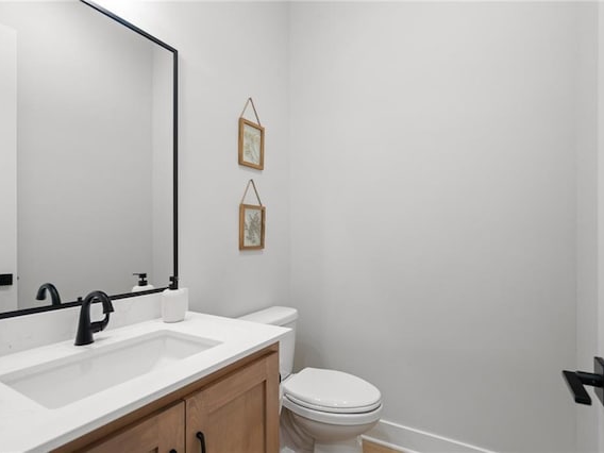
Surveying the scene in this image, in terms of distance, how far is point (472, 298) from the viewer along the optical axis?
1680 mm

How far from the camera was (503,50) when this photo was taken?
5.27 ft

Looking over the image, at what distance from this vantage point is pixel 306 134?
217 centimetres

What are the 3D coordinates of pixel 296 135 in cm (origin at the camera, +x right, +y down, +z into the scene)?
(-4, -60, 221)

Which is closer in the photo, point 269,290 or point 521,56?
point 521,56

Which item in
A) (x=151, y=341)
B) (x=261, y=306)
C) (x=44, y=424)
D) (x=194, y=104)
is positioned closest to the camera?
(x=44, y=424)

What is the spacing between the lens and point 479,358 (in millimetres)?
1664

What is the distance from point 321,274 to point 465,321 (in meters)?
0.85

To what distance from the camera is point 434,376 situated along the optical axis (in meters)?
1.77

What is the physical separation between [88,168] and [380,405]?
1.47 meters

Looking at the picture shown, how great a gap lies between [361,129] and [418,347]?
1.28 meters

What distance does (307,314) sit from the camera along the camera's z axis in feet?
7.11

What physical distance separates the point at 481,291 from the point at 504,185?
21.2 inches

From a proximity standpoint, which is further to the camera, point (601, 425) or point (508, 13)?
point (508, 13)

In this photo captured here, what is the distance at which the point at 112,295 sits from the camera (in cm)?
120

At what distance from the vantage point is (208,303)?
1.60m

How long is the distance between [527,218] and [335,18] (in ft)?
5.24

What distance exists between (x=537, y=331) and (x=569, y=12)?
145 centimetres

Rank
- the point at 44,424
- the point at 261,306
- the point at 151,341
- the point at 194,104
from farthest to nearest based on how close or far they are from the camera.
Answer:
the point at 261,306, the point at 194,104, the point at 151,341, the point at 44,424

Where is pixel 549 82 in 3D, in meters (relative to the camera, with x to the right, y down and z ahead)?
(1.14, -0.66, 1.51)

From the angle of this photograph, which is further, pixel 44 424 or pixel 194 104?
pixel 194 104

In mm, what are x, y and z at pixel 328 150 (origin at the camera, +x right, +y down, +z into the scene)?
(165, -477, 2100)

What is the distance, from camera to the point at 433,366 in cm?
178
